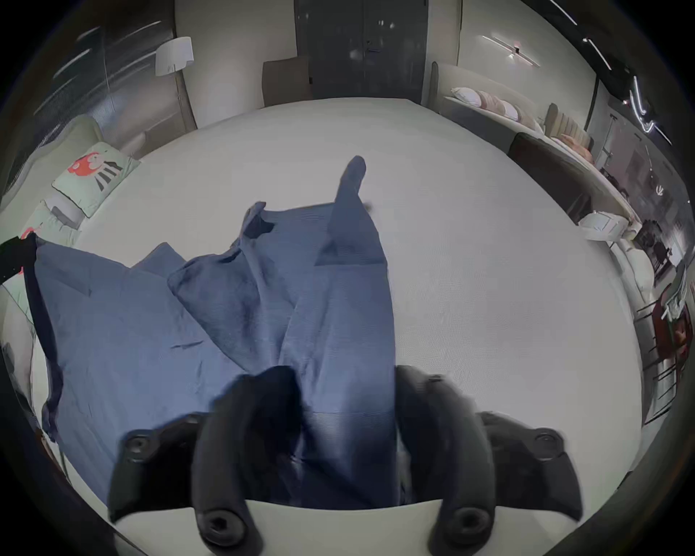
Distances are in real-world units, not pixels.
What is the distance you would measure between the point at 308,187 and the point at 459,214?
18.2 cm

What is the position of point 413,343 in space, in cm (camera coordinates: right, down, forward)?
(4.4, 4.3, 13.0)

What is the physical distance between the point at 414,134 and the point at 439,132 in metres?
0.111

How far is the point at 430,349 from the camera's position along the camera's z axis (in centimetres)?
12.7

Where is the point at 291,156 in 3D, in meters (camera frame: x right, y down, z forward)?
(-0.095, -0.207, 0.298)

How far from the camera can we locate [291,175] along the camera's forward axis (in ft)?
0.842

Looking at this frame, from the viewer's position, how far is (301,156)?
293 millimetres

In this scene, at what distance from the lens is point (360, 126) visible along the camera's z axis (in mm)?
402

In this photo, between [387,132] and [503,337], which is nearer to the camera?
[503,337]

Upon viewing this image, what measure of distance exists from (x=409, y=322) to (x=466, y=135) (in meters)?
0.595

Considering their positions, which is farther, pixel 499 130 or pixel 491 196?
pixel 499 130

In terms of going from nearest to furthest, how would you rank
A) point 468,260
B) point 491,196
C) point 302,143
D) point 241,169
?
point 468,260, point 491,196, point 241,169, point 302,143

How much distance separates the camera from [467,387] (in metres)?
0.110

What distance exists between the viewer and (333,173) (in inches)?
9.98

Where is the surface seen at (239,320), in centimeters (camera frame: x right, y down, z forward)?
(-7.9, 3.0, 13.4)

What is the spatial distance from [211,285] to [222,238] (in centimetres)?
6.6

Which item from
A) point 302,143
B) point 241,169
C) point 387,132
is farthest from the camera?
point 387,132

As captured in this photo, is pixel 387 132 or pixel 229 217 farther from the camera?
pixel 387 132

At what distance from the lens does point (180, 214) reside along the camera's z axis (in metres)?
0.226

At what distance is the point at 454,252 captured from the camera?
174 millimetres

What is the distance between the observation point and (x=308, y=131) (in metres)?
0.385

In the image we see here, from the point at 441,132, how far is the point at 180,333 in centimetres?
64.0

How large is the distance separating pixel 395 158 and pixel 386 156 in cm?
1.5
